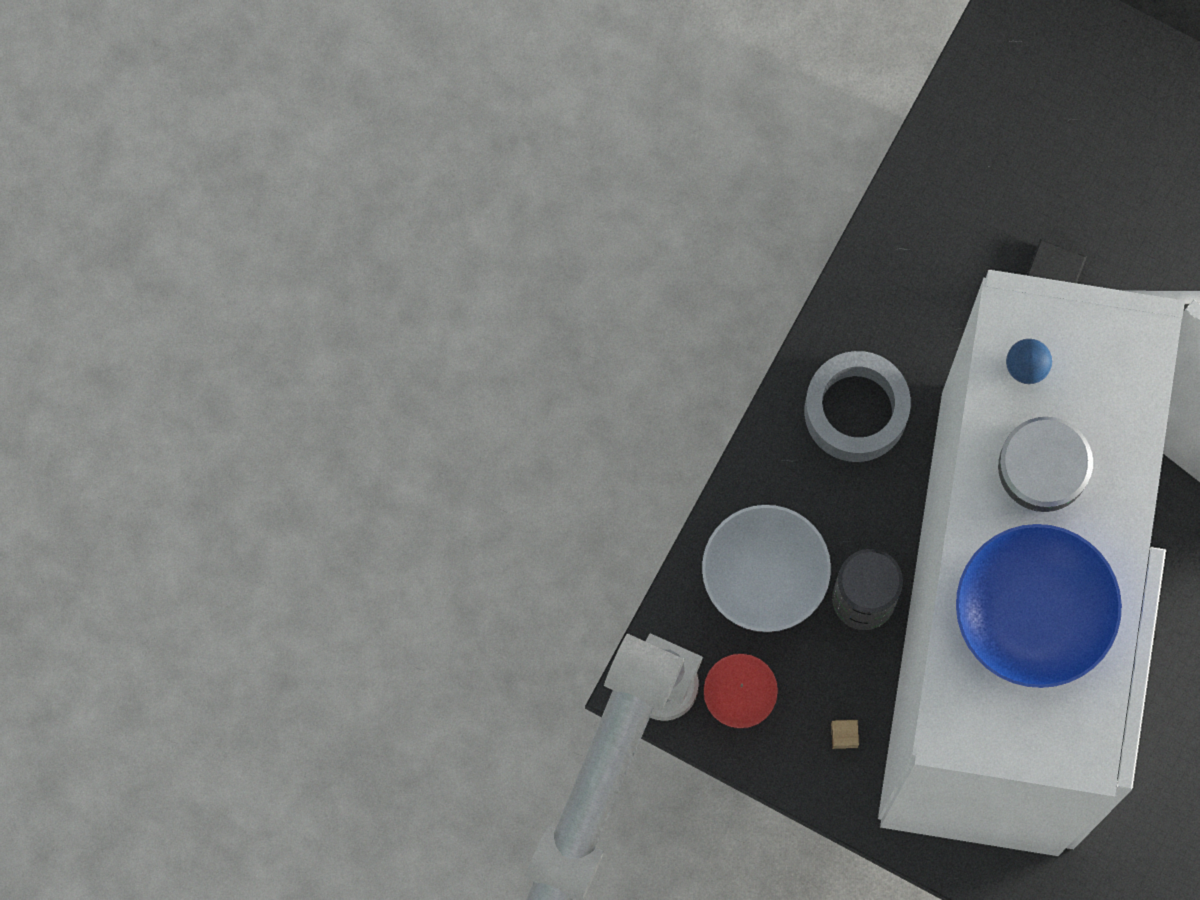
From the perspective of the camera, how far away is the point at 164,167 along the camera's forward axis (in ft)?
18.407

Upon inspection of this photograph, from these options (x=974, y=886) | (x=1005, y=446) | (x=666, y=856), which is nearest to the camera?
(x=1005, y=446)

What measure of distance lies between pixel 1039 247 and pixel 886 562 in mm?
402

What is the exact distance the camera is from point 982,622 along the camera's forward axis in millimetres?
4073

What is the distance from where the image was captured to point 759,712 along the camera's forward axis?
4.534m

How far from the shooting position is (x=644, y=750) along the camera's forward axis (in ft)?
17.928

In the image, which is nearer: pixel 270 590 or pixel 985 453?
pixel 985 453

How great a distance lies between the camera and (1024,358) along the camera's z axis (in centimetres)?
408.9

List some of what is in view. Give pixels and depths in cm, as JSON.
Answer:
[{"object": "can", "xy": [1045, 464], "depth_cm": 407.7}]

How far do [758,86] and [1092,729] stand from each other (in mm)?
1742

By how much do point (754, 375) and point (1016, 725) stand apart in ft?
5.065

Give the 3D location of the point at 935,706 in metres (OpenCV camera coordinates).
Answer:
(0.309, 0.236, 4.068)

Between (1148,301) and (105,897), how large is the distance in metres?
1.841

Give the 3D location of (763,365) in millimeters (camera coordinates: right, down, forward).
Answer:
(206, -106, 5559)

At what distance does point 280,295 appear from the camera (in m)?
5.578

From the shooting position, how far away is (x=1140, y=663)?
407.6 centimetres

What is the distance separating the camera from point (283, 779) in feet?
17.907
